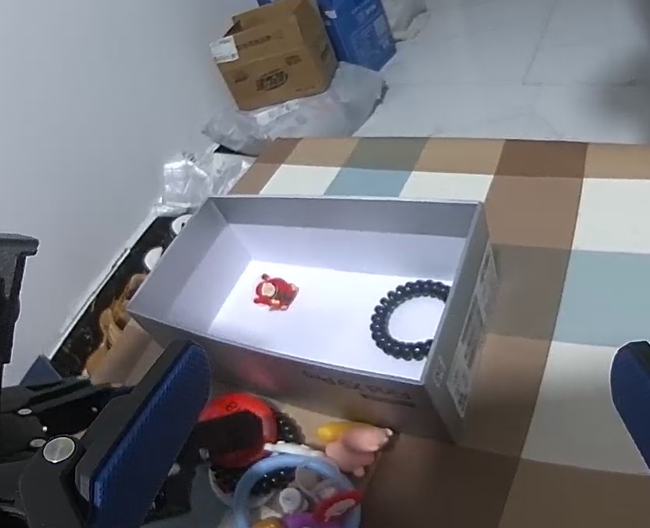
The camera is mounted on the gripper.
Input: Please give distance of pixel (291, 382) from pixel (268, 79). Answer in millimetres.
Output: 1073
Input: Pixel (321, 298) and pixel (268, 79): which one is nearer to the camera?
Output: pixel (321, 298)
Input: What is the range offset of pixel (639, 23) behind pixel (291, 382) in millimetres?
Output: 865
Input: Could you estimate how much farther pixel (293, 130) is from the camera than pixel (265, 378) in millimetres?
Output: 868
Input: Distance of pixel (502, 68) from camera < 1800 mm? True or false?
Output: True.
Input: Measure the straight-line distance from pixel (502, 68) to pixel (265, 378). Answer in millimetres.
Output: 1221
